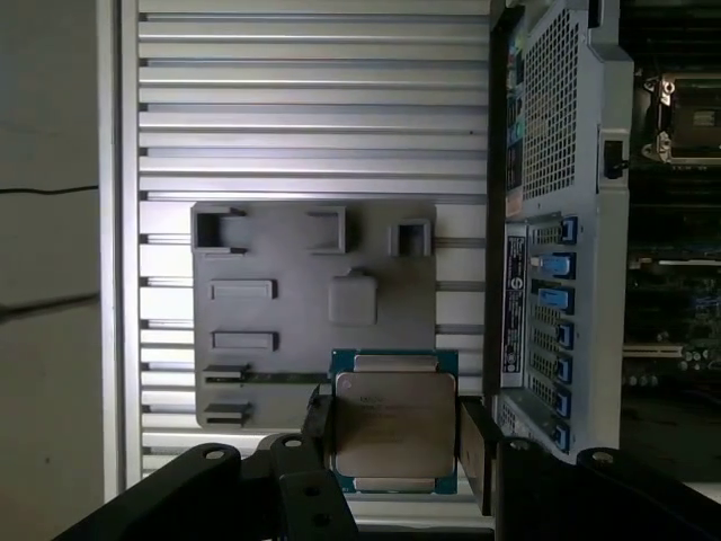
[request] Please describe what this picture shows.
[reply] A black robotic gripper holds a computer processor above a slatted metal surface bearing a grey moulded fixture, with an open computer chassis to the right.
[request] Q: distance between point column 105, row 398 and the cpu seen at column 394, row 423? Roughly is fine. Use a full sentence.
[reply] The segment joining point column 105, row 398 and the cpu seen at column 394, row 423 has a length of 365 mm.
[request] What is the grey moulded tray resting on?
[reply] A slatted metal surface
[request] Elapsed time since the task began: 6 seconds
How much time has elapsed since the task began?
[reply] 6 seconds have elapsed since the task began.
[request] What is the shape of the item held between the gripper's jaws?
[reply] It is roughly square.
